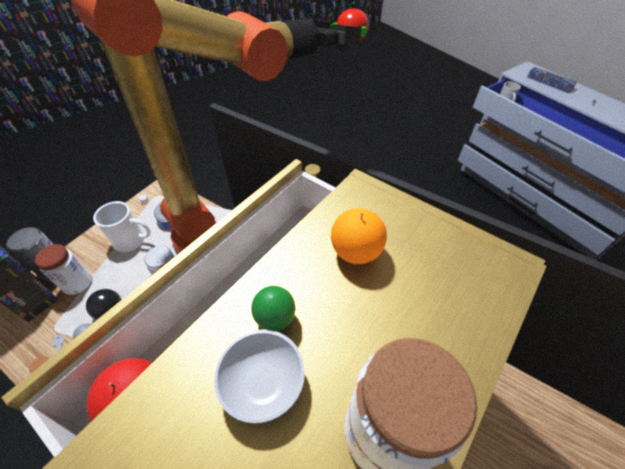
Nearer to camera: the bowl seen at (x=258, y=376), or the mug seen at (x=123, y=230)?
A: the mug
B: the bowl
B
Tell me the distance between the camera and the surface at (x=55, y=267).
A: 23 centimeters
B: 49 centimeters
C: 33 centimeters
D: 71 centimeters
D
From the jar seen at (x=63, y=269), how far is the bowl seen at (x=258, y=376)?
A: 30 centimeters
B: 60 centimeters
B
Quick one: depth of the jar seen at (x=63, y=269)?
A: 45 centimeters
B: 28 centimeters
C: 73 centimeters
C
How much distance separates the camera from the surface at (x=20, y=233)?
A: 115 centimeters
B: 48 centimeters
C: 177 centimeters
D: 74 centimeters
D
